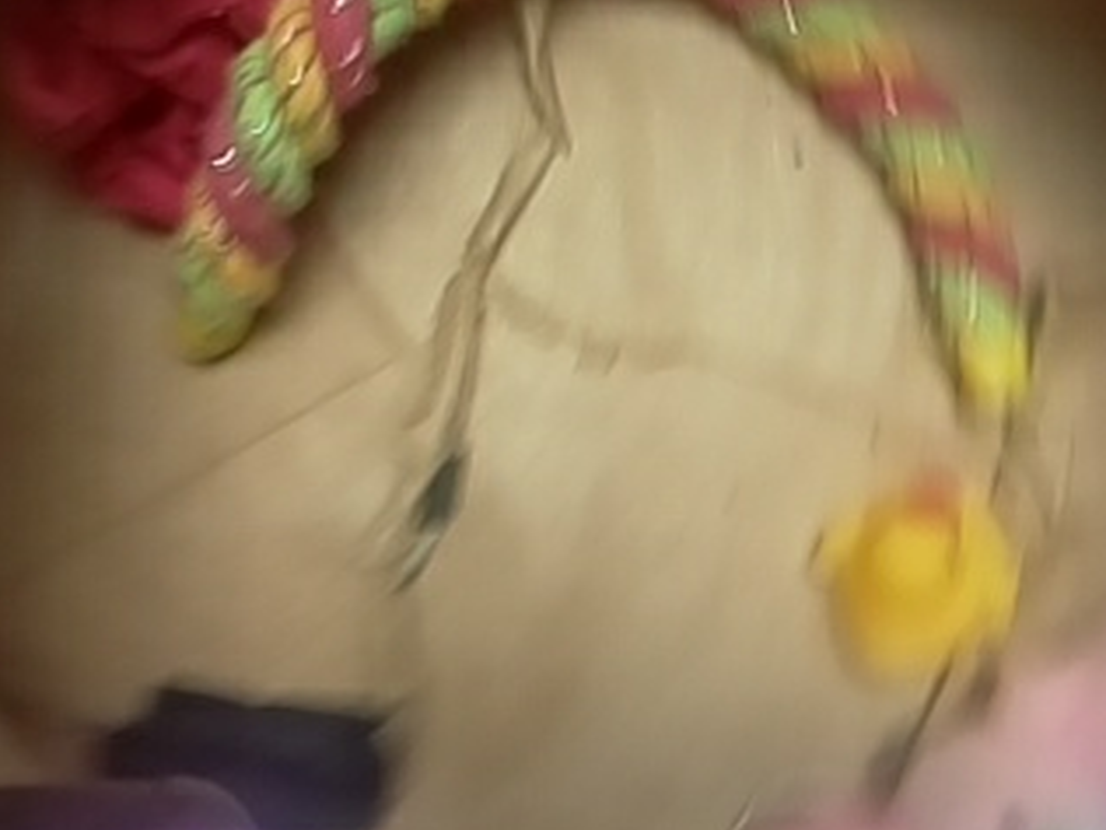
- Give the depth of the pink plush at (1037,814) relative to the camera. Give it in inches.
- Roughly 7.5 inches.
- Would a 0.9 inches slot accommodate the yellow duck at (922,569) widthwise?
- no
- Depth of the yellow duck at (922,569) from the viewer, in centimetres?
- Maybe 20.2 centimetres.
